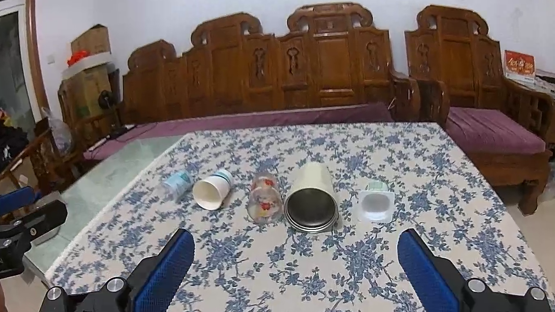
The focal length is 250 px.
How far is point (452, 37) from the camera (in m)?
1.20
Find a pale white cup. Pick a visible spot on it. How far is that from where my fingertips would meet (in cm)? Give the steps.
Where the fingertips would meet: pixel (298, 231), depth ~ 12.9 cm
Pale white cup: pixel (210, 191), depth ~ 50.8 cm
Ahead = object depth - fingertip depth = 50.8 - 12.9 = 37.9 cm
Right of the fingertips ~ -18.2 cm
Down from the fingertips ~ 2.6 cm
Total distance = sqrt(ahead**2 + right**2 + down**2) = sqrt(37.9**2 + (-18.2)**2 + 2.6**2) = 42.1 cm
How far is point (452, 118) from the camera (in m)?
1.05
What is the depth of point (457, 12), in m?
1.13
